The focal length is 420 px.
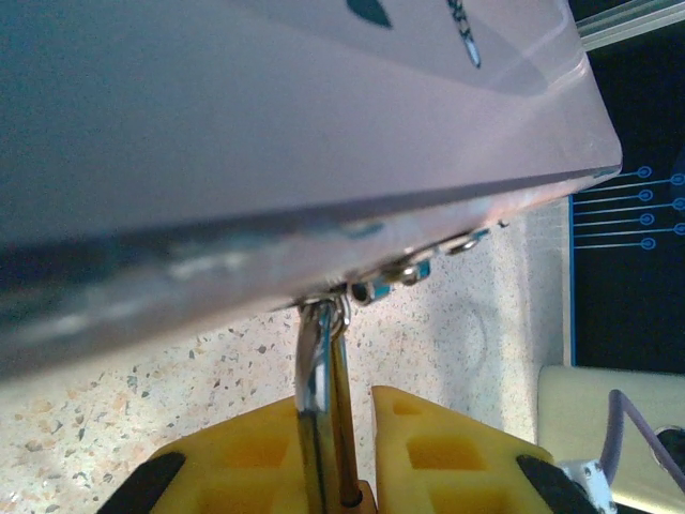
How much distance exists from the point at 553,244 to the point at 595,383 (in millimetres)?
185

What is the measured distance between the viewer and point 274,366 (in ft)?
0.56

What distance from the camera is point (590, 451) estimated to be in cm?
40.0

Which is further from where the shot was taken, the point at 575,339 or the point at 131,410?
the point at 575,339

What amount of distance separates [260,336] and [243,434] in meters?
0.10

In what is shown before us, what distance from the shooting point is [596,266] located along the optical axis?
25.01 inches

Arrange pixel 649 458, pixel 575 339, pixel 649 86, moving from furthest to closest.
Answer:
pixel 649 86 → pixel 575 339 → pixel 649 458

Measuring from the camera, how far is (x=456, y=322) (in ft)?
0.99

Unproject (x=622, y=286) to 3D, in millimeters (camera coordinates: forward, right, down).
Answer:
(608, 412, 44)

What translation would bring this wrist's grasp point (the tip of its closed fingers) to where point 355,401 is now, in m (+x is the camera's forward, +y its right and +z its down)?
(0.114, 0.005, 0.038)

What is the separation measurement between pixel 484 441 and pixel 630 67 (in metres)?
0.81

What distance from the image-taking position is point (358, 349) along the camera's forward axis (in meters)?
0.21

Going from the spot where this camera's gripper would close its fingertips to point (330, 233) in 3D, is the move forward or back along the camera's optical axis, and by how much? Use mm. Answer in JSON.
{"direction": "back", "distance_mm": 44}

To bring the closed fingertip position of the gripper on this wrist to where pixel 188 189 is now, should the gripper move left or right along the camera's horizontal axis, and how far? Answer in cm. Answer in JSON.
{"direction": "left", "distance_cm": 1.6}

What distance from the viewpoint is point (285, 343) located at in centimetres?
17.5

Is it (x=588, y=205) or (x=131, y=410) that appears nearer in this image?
(x=131, y=410)

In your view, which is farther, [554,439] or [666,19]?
[666,19]

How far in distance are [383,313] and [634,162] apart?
1.998ft

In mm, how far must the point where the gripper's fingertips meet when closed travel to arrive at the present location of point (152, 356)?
73

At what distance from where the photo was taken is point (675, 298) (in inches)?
22.23

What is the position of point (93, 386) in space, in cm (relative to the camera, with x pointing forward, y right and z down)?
(11.9, -7.2, 3.7)

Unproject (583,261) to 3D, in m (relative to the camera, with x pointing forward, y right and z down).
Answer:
(0.649, 0.379, 0.008)

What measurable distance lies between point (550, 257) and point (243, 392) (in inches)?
18.31

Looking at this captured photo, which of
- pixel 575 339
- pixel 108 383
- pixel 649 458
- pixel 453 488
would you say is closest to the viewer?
pixel 453 488

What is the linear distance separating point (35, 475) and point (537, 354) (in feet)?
1.49

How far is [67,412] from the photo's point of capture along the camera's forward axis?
0.11 meters

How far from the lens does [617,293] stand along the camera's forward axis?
610mm
